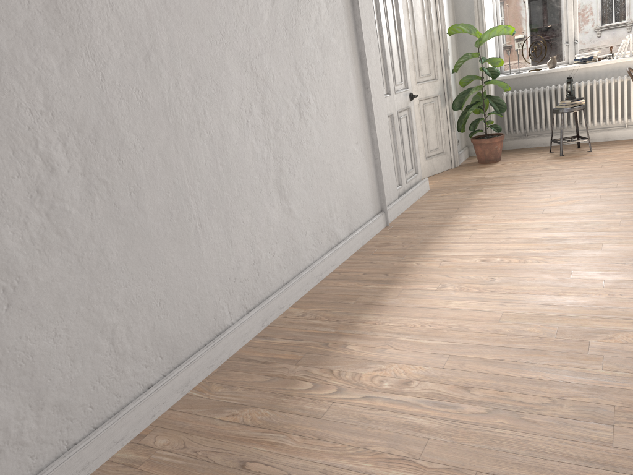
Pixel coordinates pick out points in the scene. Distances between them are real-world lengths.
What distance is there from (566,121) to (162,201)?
569 centimetres

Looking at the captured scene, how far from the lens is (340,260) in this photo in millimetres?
4037

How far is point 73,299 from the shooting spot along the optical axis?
84.2 inches

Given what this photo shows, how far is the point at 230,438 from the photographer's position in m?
2.23

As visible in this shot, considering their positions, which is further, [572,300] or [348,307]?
[348,307]

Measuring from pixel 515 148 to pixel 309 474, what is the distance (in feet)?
20.3

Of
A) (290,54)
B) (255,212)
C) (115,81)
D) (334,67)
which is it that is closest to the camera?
(115,81)

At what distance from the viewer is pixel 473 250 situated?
3842 millimetres

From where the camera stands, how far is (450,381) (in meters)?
2.35

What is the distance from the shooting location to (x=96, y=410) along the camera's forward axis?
7.30ft

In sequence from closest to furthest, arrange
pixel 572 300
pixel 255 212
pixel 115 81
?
pixel 115 81 < pixel 572 300 < pixel 255 212

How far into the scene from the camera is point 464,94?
251 inches

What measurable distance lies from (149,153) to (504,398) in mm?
1843

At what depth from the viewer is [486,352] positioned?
2.53 meters

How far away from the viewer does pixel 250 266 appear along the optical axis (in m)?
3.12

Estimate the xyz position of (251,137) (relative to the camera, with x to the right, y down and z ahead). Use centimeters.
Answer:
(-37, -60, 314)

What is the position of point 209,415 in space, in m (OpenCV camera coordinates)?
(-0.47, 0.77, 2.42)

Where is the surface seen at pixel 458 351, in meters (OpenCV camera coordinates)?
(0.67, 0.51, 2.58)

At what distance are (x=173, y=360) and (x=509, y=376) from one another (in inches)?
59.8

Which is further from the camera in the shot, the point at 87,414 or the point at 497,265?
the point at 497,265

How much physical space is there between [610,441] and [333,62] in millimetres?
3060

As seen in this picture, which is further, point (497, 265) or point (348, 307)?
point (497, 265)

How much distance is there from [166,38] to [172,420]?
1754mm
